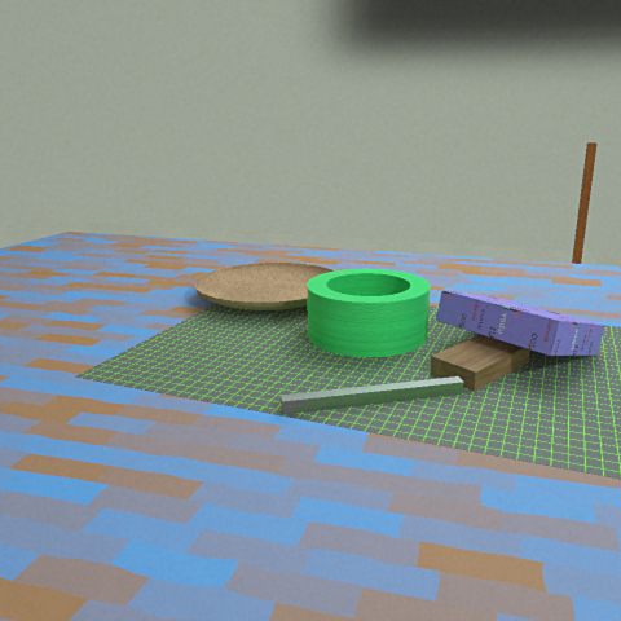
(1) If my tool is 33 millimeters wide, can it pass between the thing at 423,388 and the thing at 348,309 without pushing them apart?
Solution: yes
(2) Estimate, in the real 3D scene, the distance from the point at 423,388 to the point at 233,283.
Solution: 336 millimeters
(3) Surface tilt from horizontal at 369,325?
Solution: 90°
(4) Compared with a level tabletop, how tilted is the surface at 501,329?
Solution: 74°
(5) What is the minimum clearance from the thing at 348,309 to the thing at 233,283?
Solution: 18 millimeters
